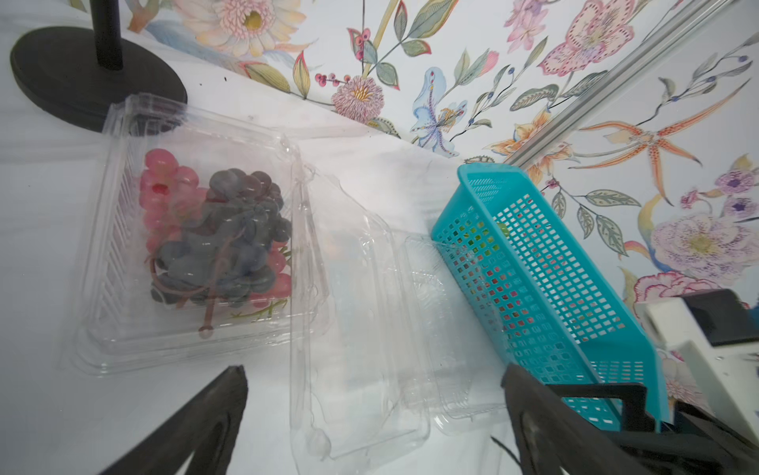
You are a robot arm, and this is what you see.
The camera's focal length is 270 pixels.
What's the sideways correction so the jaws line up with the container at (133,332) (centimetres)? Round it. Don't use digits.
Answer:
Fifteen centimetres left.
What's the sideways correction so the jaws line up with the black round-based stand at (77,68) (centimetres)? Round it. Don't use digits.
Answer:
Twenty-four centimetres left.
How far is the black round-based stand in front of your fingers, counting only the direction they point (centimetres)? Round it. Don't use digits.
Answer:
Nineteen centimetres.
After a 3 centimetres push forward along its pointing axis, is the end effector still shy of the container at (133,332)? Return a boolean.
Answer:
True
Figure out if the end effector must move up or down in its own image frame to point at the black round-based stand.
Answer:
Up.
